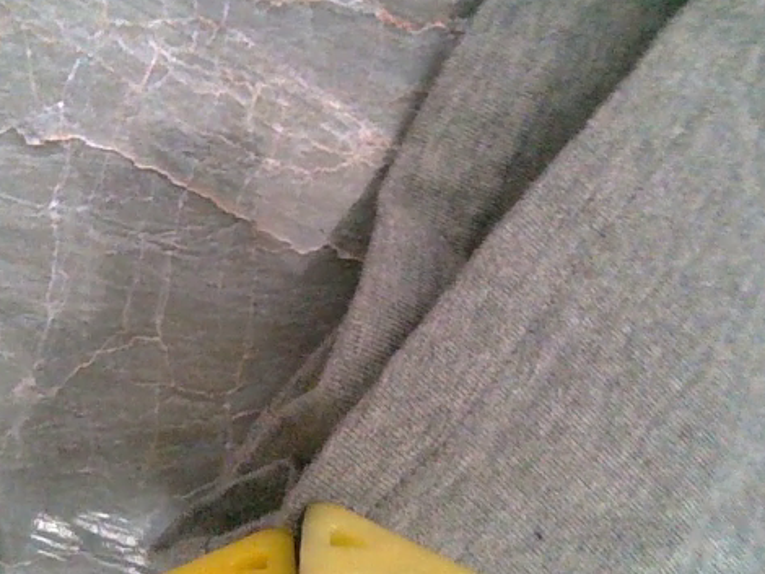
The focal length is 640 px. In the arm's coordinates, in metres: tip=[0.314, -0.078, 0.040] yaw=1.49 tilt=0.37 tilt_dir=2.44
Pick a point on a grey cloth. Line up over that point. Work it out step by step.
Grey cloth: pixel (560, 389)
Where the gripper would land: (272, 485)
Gap right in the picture ~ 0.054 m
Gap up in the picture ~ 0.015 m
Picture right, in the arm's axes = (cos(yaw), sin(yaw)) = (cos(1.49), sin(1.49)) = (0.081, 0.997)
Picture up, in the arm's axes = (-sin(yaw), cos(yaw)) = (-0.997, 0.081)
Move = gap right * picture right + gap up * picture up = 0.054 * (0.081, 0.997) + 0.015 * (-0.997, 0.081) = (-0.011, 0.055) m
Goal = tip + move = (0.314, -0.078) + (-0.011, 0.055) = (0.303, -0.023) m
Length of the move = sqrt((-0.011)**2 + 0.055**2) = 0.056 m
Lined up before moving (within 0.02 m)? 0.056 >= 0.02, so no
